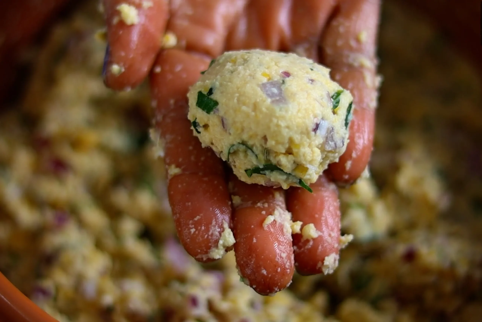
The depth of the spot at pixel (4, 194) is 0.29 m.
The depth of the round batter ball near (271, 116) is 0.21 m.
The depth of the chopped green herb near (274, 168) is 0.21 m.
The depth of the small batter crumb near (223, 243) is 0.21 m.
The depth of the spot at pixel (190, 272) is 0.28 m.
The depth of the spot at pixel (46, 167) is 0.30 m.
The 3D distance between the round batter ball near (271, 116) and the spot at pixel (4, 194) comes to 0.14 m.
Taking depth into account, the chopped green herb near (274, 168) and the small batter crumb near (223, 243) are 0.03 m apart.
